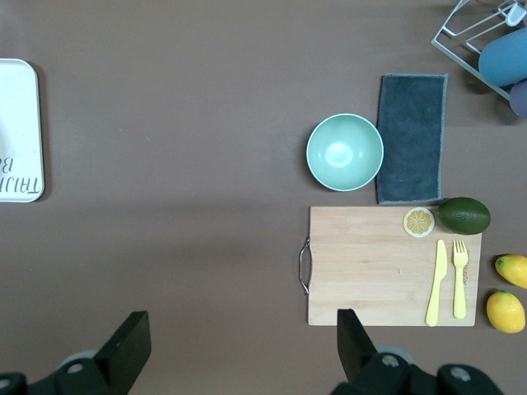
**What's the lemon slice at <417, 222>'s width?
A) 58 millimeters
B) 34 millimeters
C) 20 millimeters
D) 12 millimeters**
A)

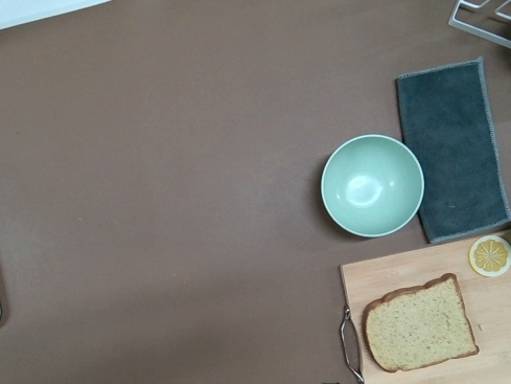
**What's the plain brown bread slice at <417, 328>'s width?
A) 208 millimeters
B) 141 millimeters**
B)

